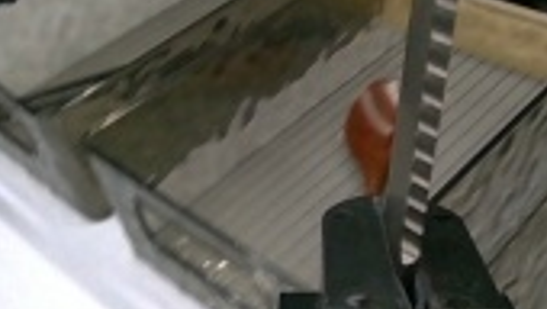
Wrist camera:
Of the spot at (506,62) and the spot at (542,159), which one is farther from the camera?
A: the spot at (542,159) B: the spot at (506,62)
B: the spot at (506,62)
camera to the spot at (333,104) distance pls
A: 90 centimeters B: 43 centimeters
B: 43 centimeters
Tell me: the spot at (410,255) or the spot at (20,104), which is nearer the camera?
A: the spot at (410,255) B: the spot at (20,104)
A: the spot at (410,255)
How far into the scene is the spot at (252,152), counting from the camera?
A: 73 centimeters B: 23 centimeters C: 41 centimeters
C: 41 centimeters
How far is the spot at (336,46) from me, looking through this camera?
A: 75 centimeters B: 43 centimeters C: 132 centimeters
B: 43 centimeters
how far away is the spot at (20,104) from the spot at (410,255)
A: 54 centimeters B: 176 centimeters C: 98 centimeters D: 30 centimeters
D: 30 centimeters
Work out how far the spot at (336,46) is from the spot at (333,104).
A: 2 centimeters B: 6 centimeters C: 3 centimeters
C: 3 centimeters
